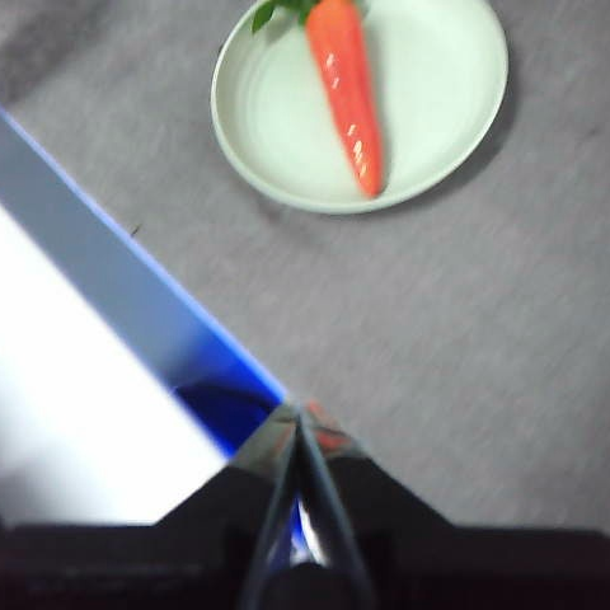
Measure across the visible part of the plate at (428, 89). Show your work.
True span ~ 19.6 cm
Edges: (210, 107), (500, 107)
Span in pixels = 500 - 210 = 290 px
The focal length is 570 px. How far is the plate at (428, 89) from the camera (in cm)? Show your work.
Depth = focal length * true span / span in pixels = 570 * 19.6 / 290 = 38.5 cm
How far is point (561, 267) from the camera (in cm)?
34.8
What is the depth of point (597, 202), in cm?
35.6
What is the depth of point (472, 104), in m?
0.380
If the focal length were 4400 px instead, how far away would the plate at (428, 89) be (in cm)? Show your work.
Depth = focal length * true span / span in pixels = 4400 * 19.6 / 290 = 297.4 cm
